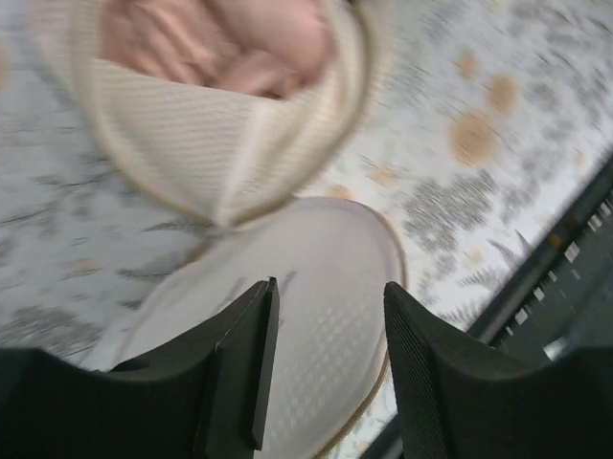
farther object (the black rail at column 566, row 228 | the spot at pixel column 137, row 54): black rail at column 566, row 228
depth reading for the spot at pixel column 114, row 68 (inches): 7.9
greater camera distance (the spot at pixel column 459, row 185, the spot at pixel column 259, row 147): spot at pixel column 459, row 185
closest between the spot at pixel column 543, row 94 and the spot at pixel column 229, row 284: spot at pixel column 229, row 284
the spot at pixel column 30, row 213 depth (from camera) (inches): 9.3
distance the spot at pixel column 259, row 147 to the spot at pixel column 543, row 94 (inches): 9.6
